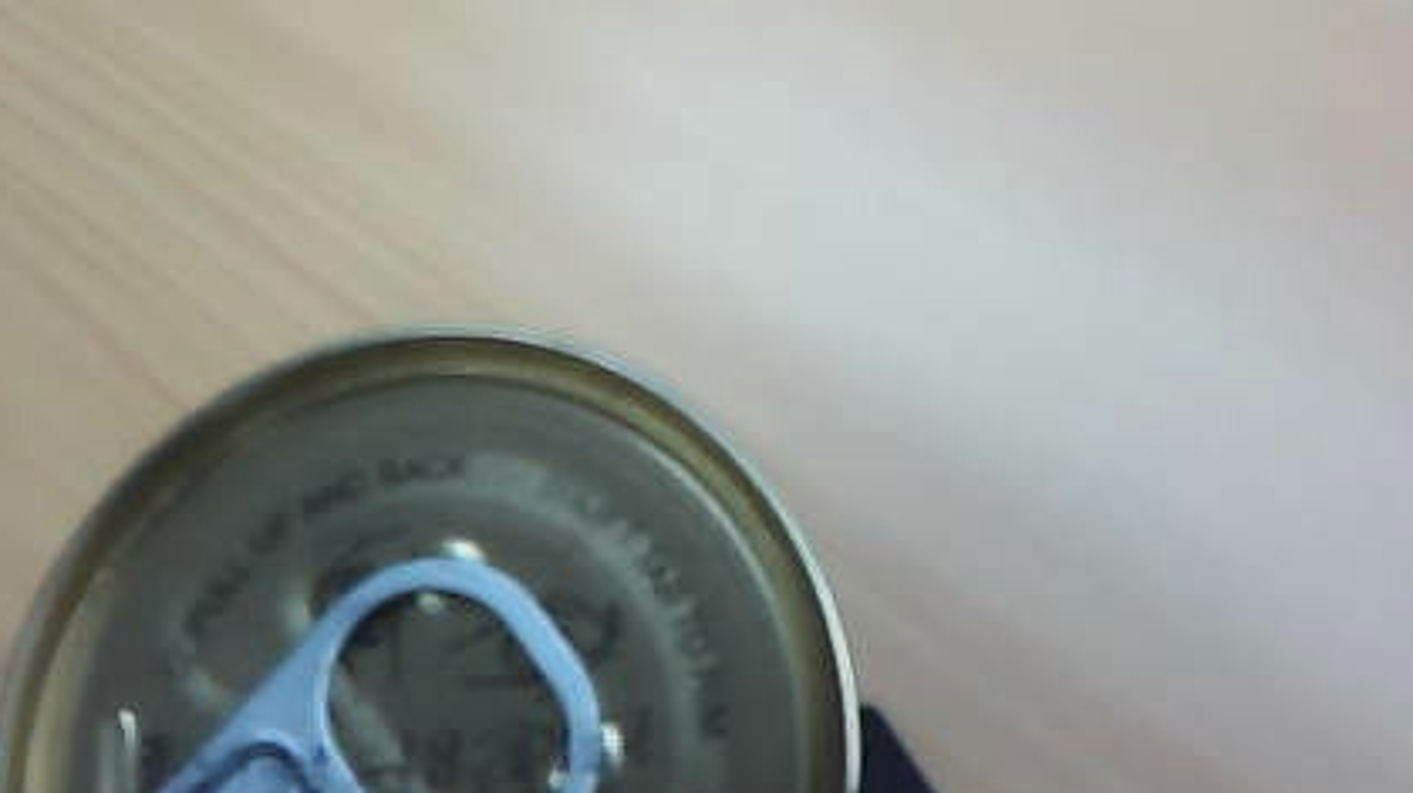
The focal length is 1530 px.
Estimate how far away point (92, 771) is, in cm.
9.5
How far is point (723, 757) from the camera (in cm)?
9.4
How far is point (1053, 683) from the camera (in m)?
0.174
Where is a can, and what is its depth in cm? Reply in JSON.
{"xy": [645, 602], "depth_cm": 9.8}
